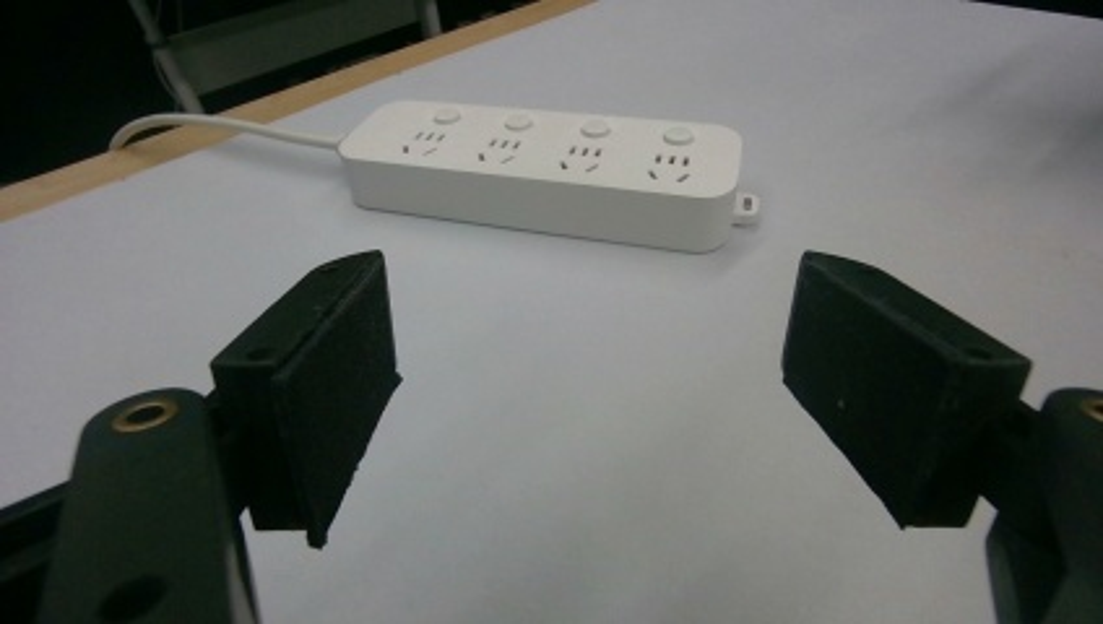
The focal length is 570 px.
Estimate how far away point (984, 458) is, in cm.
7.4
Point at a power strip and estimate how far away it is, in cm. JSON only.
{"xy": [586, 175], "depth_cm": 26.4}
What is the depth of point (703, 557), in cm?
16.8
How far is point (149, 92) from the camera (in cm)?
142.2
